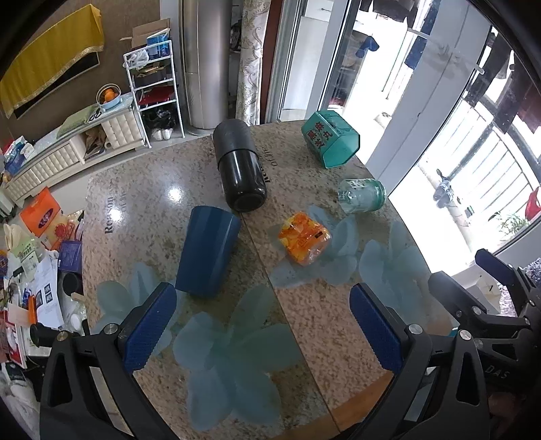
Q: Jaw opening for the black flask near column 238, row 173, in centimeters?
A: Close to 7.1cm.
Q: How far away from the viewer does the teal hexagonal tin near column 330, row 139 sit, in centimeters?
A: Roughly 36.3cm from the viewpoint.
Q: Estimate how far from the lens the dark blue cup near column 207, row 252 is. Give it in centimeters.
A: 25.3cm.
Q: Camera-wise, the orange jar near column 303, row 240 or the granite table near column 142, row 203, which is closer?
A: The orange jar is the nearer one.
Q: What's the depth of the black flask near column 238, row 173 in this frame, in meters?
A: The black flask near column 238, row 173 sits about 0.311m away.
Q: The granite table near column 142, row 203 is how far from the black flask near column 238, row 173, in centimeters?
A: Best guess: 19.8cm.
